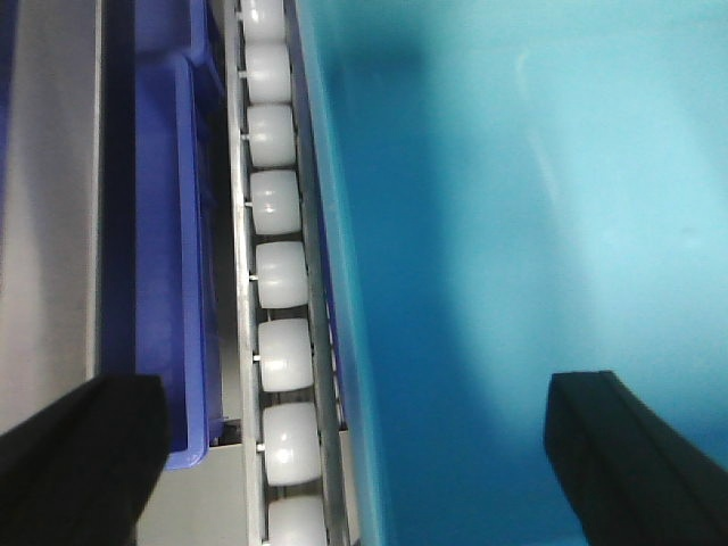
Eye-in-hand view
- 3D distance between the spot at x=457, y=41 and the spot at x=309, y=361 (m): 0.17
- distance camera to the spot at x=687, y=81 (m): 0.28
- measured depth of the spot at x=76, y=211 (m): 0.24
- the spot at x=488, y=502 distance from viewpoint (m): 0.23
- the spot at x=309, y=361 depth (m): 0.24
